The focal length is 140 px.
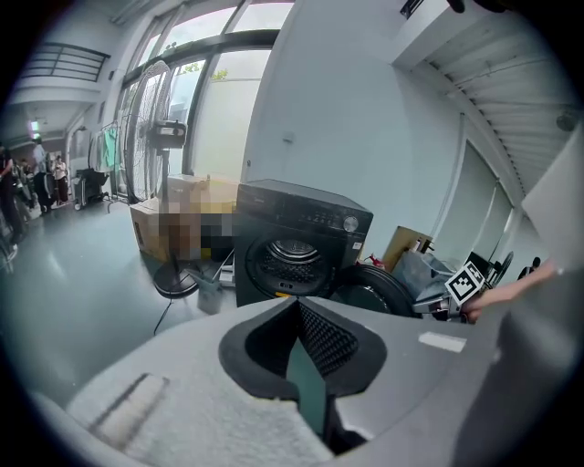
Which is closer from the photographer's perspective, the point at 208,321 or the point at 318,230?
the point at 208,321

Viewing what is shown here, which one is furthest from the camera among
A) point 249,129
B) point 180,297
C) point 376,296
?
point 249,129

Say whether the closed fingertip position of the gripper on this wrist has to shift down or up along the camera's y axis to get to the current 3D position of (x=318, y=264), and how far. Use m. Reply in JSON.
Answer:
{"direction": "down", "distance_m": 0.134}

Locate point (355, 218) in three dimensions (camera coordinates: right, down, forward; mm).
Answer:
(253, -52, 536)

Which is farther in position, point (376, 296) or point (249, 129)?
point (249, 129)

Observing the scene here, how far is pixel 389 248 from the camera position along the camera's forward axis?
1.411m

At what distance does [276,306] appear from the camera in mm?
91

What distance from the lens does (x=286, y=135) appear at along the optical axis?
1.074 meters

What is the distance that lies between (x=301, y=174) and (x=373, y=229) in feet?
3.064

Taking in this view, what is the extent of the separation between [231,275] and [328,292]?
2.649ft

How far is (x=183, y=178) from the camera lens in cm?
121.6

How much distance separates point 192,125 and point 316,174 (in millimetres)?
1750

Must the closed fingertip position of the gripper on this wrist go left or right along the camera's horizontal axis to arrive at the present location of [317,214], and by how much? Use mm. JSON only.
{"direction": "right", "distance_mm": 86}

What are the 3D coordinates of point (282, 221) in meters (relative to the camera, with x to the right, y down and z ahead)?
(-0.047, -0.041, 0.567)

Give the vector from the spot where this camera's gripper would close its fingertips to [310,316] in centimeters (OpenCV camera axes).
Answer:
(0.4, 0.7, -2.3)

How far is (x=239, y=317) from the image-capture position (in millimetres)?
74

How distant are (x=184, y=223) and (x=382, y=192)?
1990 mm

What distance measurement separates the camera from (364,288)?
0.478 metres

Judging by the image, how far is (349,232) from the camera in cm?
55.8

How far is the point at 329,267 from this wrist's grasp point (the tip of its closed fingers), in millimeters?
590

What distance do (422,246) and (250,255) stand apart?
1870 mm

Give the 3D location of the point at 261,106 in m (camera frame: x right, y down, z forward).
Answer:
(-0.290, -1.126, 0.970)

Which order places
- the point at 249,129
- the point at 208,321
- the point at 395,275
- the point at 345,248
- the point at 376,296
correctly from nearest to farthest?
the point at 208,321
the point at 376,296
the point at 345,248
the point at 249,129
the point at 395,275

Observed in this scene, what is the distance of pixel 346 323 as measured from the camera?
0.220ft

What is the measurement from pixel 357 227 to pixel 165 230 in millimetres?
1231

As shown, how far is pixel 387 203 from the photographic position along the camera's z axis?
48.75 inches
